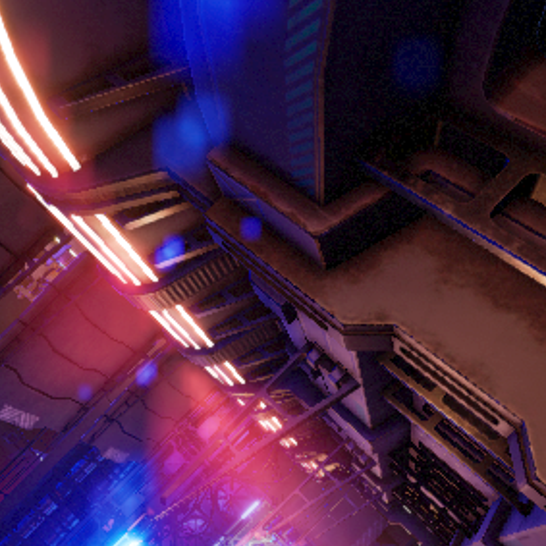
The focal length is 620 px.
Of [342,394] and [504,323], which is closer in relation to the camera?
[504,323]

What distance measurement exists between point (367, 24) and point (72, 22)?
5.58 feet

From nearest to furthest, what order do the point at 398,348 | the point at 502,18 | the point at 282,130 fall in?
the point at 502,18
the point at 282,130
the point at 398,348

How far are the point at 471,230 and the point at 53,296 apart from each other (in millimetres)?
9236

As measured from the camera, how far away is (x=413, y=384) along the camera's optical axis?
517 cm

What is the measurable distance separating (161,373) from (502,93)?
13690mm

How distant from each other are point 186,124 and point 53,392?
9874 millimetres

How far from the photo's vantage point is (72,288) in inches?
423

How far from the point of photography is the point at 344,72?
234 centimetres

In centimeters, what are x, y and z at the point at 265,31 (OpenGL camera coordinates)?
(-6, 87, -236)

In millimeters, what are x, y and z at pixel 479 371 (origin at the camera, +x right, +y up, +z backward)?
(858, -442, -2874)

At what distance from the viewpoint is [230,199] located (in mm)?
3447

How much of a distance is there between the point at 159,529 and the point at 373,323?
27392mm

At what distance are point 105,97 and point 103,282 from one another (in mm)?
8289

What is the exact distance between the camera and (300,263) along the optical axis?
10.6ft

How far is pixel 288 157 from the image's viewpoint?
2836mm

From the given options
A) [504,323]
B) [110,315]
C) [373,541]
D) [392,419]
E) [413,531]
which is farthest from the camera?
[373,541]

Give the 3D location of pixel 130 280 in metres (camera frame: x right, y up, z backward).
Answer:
(-1.29, -0.08, -5.34)

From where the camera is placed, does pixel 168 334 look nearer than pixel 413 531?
Yes

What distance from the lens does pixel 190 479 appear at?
26.8 metres

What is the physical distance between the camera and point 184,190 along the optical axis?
396cm

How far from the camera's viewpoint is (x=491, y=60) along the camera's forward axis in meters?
2.49

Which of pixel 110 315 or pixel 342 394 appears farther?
pixel 110 315
